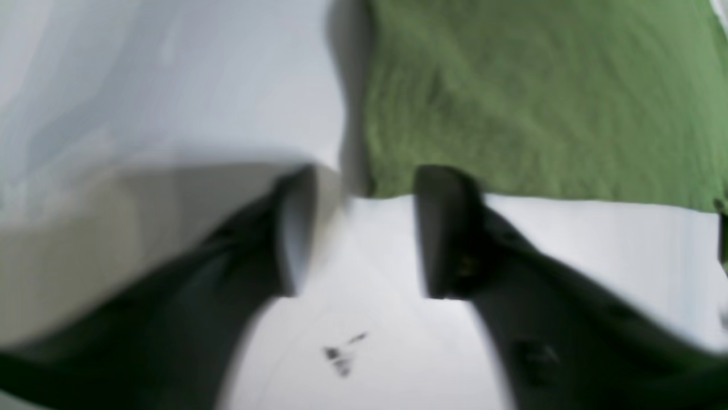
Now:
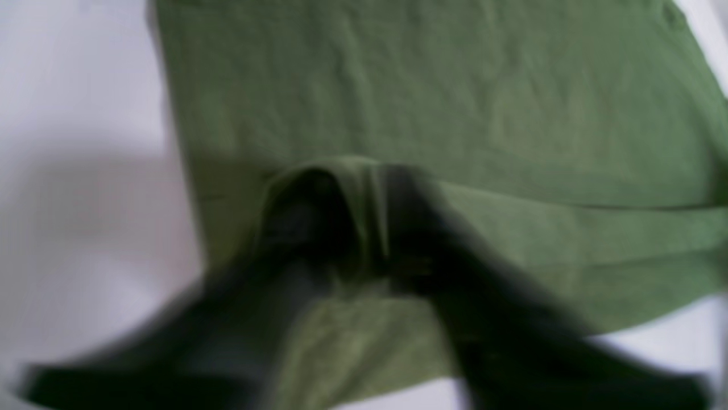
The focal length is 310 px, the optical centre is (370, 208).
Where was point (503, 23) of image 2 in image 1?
out of view
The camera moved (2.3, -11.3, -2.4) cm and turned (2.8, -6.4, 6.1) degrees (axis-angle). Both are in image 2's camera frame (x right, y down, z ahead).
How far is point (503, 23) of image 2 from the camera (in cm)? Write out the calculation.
Same point in image 1: out of view, so can't triangulate
Depth by eye ≈ 23.4 cm
